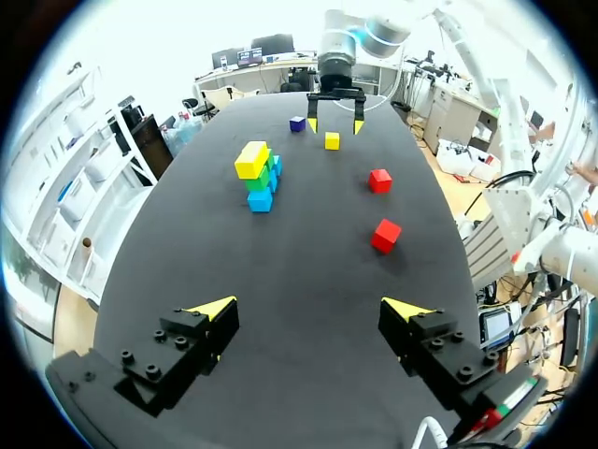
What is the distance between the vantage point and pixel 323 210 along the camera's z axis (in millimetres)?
316

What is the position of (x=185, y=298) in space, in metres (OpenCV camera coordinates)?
(-0.178, 0.101, 0.232)

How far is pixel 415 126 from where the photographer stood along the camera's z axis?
2.08 metres

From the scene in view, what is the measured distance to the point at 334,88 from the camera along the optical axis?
0.35 metres

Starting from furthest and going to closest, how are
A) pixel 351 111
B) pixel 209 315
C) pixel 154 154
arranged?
pixel 154 154 > pixel 351 111 > pixel 209 315

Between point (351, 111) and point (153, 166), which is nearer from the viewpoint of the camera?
point (351, 111)

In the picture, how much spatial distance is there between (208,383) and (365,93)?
10.924 feet

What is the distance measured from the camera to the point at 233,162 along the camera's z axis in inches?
16.22

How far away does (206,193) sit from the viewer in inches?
14.02

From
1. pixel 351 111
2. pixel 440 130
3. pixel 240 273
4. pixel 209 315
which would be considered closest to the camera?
pixel 209 315

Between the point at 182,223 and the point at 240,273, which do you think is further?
the point at 182,223

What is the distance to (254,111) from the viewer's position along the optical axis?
1.952ft

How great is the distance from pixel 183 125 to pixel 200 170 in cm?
186.1

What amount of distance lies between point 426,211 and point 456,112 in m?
1.86

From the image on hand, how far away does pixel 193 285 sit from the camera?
24.5cm

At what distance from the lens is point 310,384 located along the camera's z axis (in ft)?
0.56

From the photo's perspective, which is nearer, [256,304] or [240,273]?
[256,304]

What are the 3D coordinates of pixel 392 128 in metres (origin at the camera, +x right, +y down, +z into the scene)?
(0.251, -0.297, 0.491)

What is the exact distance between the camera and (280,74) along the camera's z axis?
7.306ft

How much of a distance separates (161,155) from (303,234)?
2.04m

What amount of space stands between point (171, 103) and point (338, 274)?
2852 millimetres

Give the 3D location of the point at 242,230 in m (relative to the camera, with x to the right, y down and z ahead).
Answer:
(-0.104, 0.003, 0.299)

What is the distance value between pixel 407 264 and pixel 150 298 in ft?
1.32
